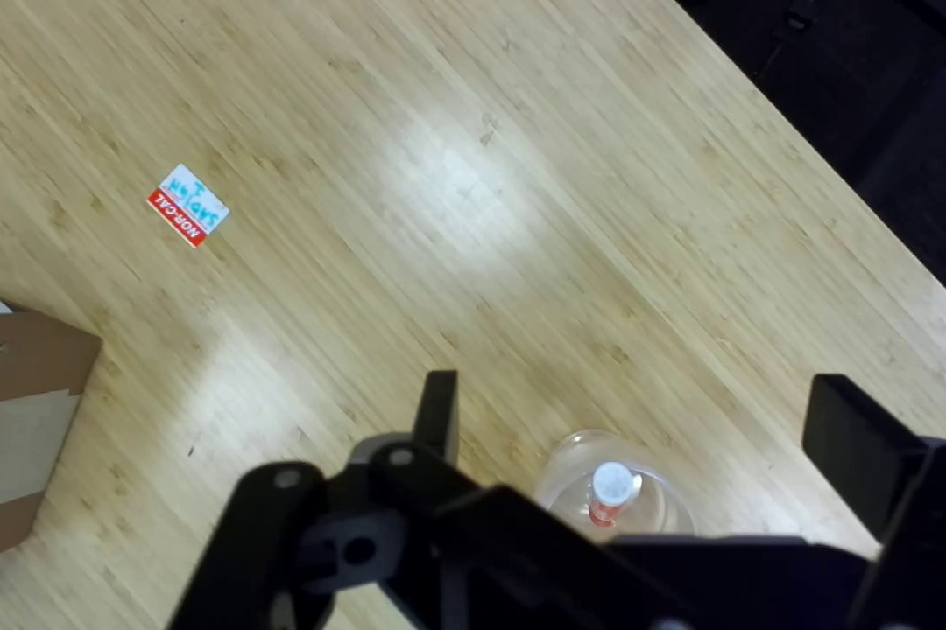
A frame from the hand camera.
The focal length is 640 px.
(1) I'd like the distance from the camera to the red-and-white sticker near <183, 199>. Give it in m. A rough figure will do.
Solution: 0.46 metres
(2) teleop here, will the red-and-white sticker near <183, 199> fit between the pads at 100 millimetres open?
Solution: yes
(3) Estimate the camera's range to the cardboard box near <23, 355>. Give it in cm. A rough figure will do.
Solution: 39 centimetres
